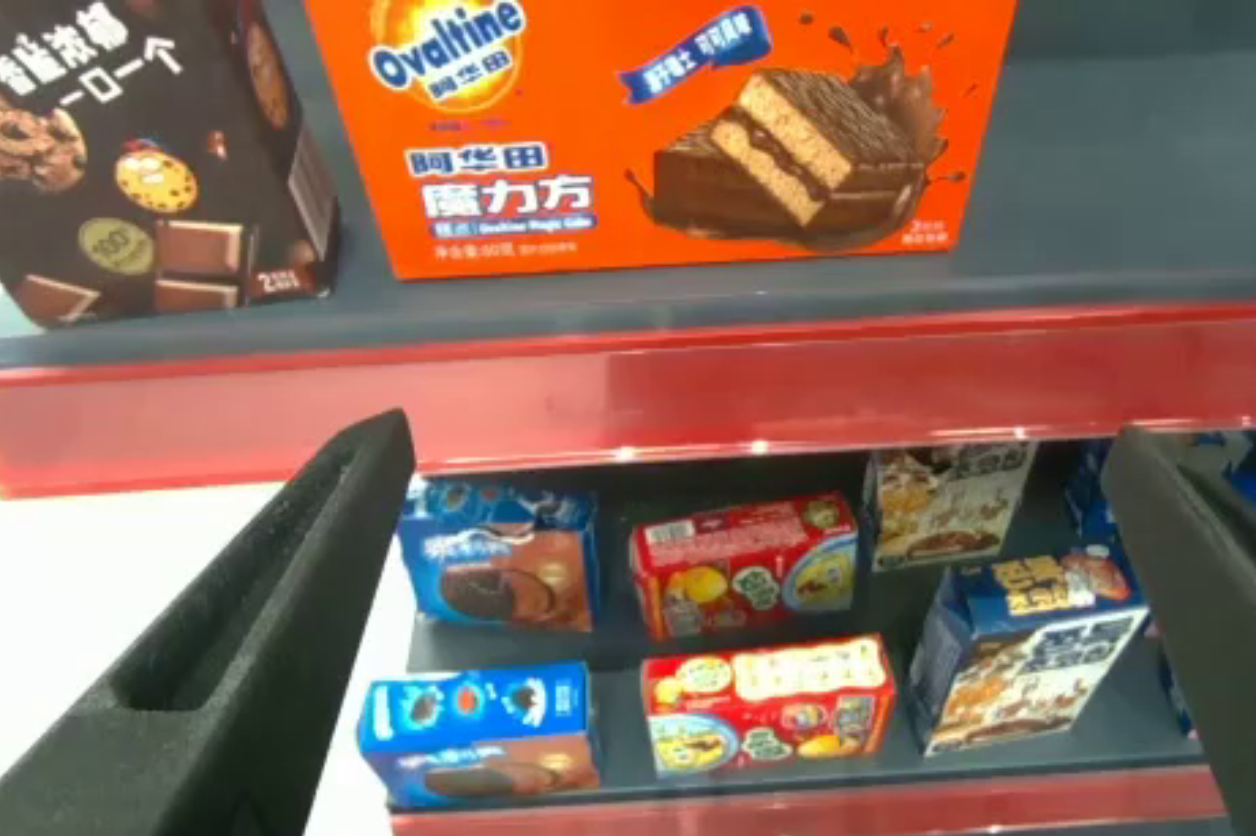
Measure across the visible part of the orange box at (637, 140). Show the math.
True span: about 12.3 cm
Edge pixels: (352, 140), (979, 140)
Span in the image = 979 - 352 = 627 px
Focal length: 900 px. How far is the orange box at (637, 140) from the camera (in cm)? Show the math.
Depth = focal length * true span / span in the image = 900 * 12.3 / 627 = 17.7 cm
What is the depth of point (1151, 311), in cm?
20.5
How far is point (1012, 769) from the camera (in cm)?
47.0
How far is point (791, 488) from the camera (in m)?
0.51
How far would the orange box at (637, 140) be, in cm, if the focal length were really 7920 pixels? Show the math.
Depth = focal length * true span / span in the image = 7920 * 12.3 / 627 = 155.4 cm
